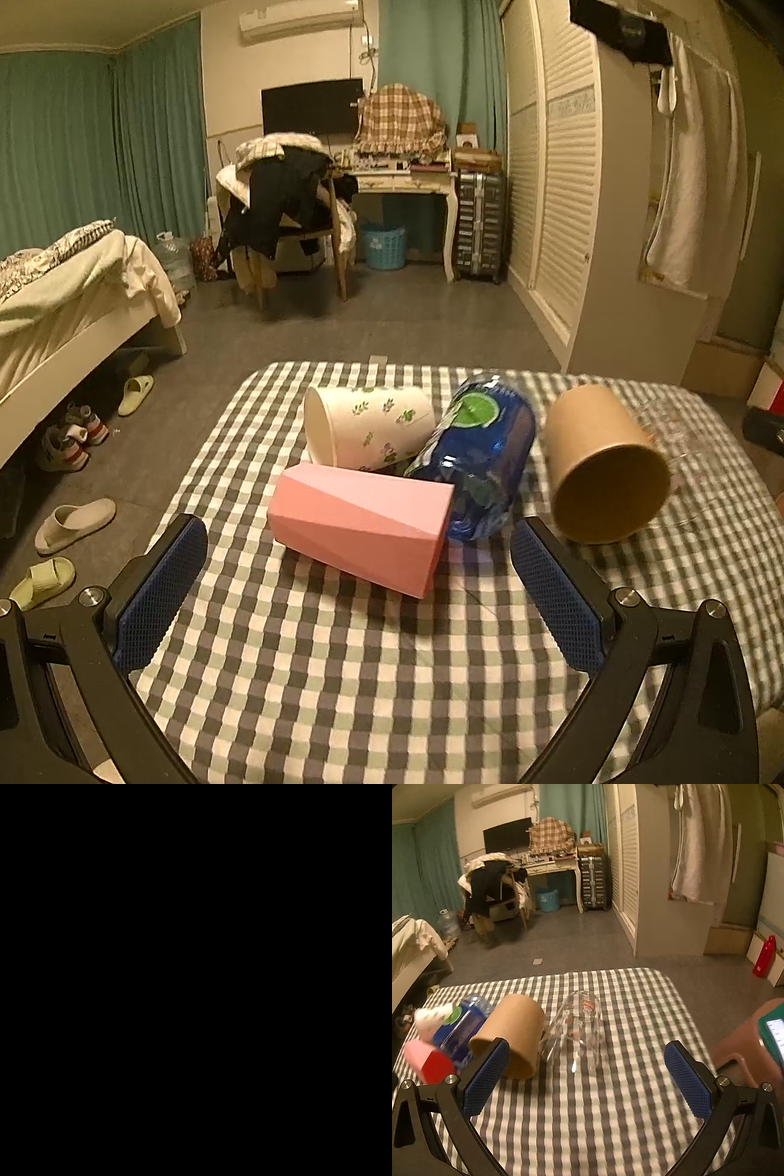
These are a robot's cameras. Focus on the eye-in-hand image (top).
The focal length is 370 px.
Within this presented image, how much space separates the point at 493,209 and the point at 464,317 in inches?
31.54

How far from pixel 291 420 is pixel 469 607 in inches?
8.50

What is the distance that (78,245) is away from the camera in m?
0.84

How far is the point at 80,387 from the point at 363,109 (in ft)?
7.70

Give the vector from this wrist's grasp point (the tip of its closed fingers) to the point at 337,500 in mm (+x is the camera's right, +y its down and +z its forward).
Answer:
(-15, 14, 56)

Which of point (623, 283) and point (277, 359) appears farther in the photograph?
point (277, 359)

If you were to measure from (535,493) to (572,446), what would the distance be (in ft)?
0.22

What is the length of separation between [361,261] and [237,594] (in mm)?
2667

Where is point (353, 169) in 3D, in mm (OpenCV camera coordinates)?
(-210, -1416, 2041)

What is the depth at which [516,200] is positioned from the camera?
2.04 metres

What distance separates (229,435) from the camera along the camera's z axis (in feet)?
0.99

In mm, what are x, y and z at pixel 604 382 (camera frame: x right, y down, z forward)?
(252, -13, 386)

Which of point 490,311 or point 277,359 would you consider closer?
point 277,359

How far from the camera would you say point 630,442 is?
180 millimetres

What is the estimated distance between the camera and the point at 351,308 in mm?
1902

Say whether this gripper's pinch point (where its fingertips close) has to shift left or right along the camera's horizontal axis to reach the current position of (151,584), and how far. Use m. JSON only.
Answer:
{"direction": "left", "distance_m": 0.042}

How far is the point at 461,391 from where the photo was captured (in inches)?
10.20

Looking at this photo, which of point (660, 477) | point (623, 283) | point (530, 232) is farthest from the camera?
point (530, 232)

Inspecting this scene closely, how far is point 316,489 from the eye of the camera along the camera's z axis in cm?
19.0

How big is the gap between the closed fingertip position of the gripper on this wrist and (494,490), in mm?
94

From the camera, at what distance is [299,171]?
1.30 metres

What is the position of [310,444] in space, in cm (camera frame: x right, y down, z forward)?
(-6.3, 4.1, 27.6)

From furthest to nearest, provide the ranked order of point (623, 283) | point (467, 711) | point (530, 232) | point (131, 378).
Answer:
1. point (530, 232)
2. point (131, 378)
3. point (623, 283)
4. point (467, 711)

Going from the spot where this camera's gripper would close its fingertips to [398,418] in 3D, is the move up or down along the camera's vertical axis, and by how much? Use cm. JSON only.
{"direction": "up", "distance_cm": 2.5}

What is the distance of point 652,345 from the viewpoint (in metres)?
1.21

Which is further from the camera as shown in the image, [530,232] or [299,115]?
[299,115]

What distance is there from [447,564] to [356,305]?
1849 millimetres
